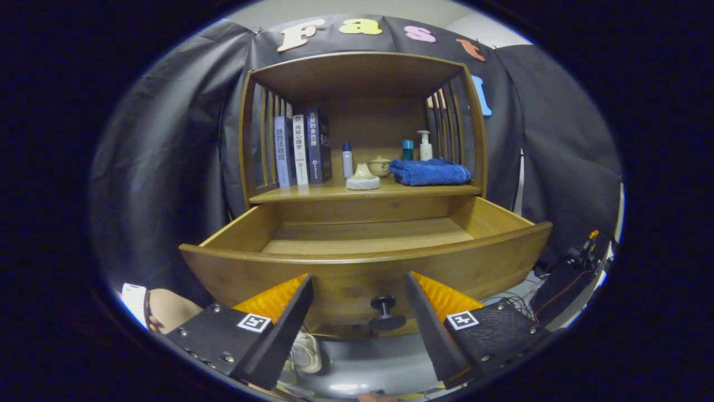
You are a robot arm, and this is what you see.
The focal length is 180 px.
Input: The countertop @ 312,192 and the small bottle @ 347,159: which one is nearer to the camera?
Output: The countertop is nearer.
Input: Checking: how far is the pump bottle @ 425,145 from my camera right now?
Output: Maybe 56.8 cm.
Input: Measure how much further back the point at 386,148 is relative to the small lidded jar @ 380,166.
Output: Around 9.5 cm, I think.
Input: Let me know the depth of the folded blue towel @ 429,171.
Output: Maybe 37.8 cm.
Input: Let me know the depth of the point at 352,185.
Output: Close to 37.7 cm.
